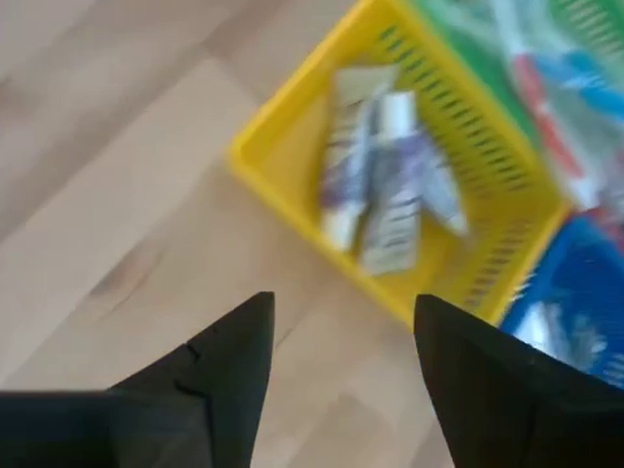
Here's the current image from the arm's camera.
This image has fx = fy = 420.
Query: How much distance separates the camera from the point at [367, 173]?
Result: 225 mm
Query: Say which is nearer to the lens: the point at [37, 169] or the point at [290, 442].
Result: The point at [37, 169]
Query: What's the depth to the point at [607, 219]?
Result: 222 mm
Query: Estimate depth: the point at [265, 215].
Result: 229 mm
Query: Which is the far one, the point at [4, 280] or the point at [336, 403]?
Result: The point at [336, 403]
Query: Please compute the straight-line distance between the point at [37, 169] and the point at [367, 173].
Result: 160 mm
